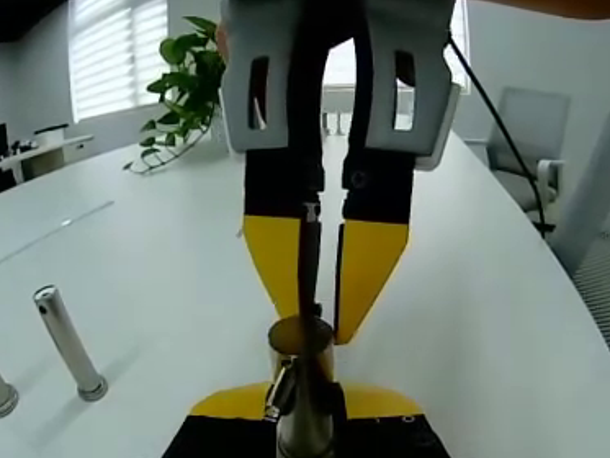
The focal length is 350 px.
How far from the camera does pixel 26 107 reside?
3564 mm

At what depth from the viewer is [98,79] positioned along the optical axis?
10.016ft

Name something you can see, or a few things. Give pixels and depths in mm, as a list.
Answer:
- thin cotter pin (278, 391): 89 mm
- table (159, 265): 278 mm

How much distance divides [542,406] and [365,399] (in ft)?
0.35

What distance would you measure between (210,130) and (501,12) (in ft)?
6.92

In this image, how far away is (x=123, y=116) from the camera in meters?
3.06

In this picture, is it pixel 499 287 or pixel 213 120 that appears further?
pixel 213 120

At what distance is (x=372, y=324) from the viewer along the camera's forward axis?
0.20 m

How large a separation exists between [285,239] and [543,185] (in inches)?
62.87

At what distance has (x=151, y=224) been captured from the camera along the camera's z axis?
0.38 m

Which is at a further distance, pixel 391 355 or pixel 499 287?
pixel 499 287

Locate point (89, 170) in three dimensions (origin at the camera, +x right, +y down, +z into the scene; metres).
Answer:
(-0.575, -0.157, 0.783)

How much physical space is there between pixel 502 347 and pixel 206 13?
3002 millimetres

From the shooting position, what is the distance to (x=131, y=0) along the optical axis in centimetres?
257.8

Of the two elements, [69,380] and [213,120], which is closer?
[69,380]

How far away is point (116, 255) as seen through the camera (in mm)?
298

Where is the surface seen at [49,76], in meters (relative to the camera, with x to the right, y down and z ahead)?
(-3.294, -1.998, 3.239)

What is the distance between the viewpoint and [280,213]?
0.11 meters
